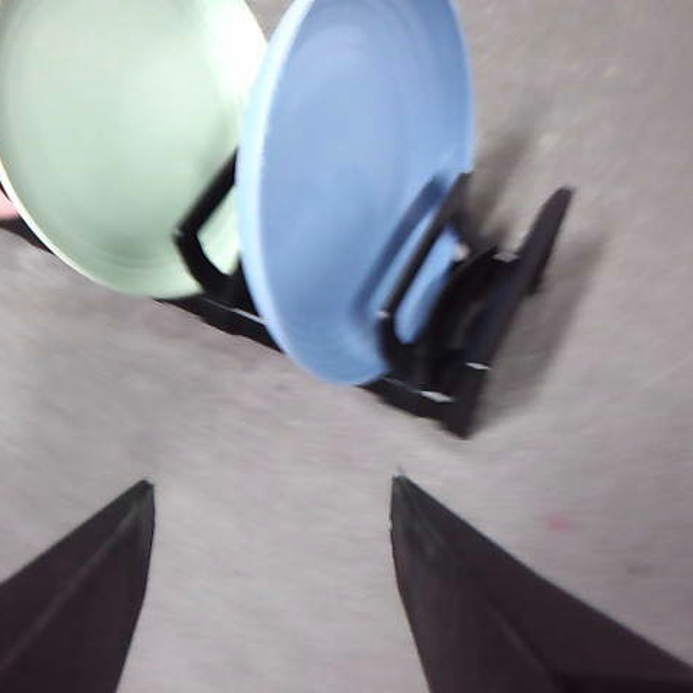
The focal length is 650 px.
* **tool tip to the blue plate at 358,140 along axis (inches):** 9
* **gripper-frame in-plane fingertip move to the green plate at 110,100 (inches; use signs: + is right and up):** (-4, 3)
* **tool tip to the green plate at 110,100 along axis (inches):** 11
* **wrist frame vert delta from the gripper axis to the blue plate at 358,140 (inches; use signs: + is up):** 2
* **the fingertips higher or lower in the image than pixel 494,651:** higher
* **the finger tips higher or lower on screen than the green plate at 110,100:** lower
